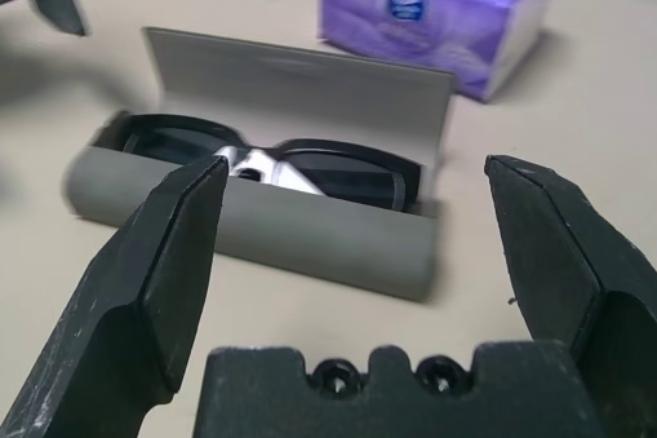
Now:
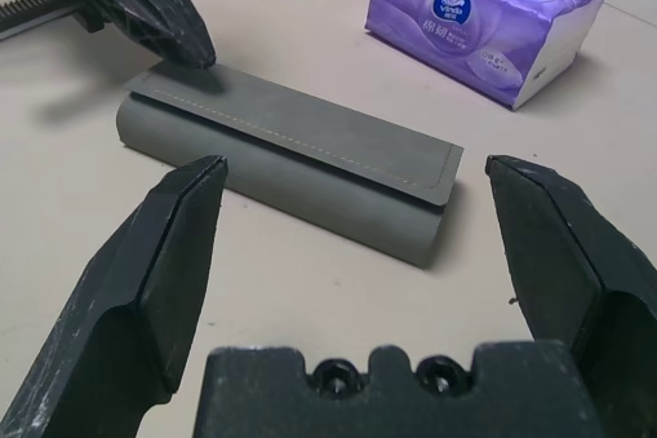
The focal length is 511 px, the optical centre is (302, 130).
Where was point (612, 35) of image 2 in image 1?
[570, 4]
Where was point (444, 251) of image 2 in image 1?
[439, 278]
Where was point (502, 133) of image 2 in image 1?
[480, 131]
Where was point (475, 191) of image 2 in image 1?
[461, 203]
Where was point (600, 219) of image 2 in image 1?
on the gripper
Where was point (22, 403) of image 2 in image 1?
on the gripper
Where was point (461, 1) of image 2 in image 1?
out of view
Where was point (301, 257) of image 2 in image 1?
[287, 316]
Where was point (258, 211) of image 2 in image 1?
[234, 268]
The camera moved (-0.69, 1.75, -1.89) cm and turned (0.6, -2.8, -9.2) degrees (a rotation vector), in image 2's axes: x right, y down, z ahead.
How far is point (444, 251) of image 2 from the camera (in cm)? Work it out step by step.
Same point in image 1: (439, 278)
Lens distortion: small
With the camera's turn undone = (439, 278) rotated by (-0.6, 2.8, 9.2) degrees = (440, 308)
Parallax in y = 308 - 251 = 57 px
Pixels from centre = 308 - 130 = 178 px
Depth = (focal length · move down - pixels from centre · move ahead) / parallax = (511 · 1.75 - 178 · (-1.89)) / 57 = (894.25 - (-336.42)) / 57 = 1230.67 / 57 = 21.6 cm
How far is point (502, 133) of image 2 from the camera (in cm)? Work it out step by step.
Same point in image 1: (480, 131)
Lens distortion: small
With the camera's turn undone = (480, 131) rotated by (-0.6, 2.8, 9.2) degrees = (506, 167)
Parallax in y = 167 - 133 = 34 px
Pixels from centre = 167 - 130 = 37 px
Depth = (focal length · move down - pixels from centre · move ahead) / parallax = (511 · 1.75 - 37 · (-1.89)) / 34 = (894.25 - (-69.93)) / 34 = 964.18 / 34 = 28.4 cm
